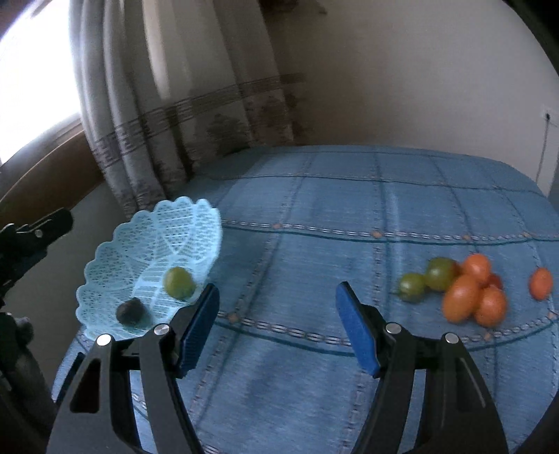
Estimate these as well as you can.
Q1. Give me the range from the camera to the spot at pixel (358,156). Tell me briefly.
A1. Close to 39.1 cm.

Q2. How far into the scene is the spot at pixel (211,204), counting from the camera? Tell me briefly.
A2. About 34.5 cm from the camera.

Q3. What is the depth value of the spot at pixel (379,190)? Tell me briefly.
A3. Roughly 29.2 cm.

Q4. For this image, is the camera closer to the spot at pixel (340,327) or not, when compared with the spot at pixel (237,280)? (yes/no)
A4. yes

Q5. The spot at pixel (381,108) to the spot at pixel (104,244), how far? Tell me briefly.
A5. About 115.5 cm.

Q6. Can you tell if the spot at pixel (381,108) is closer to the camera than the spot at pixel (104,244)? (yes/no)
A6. no

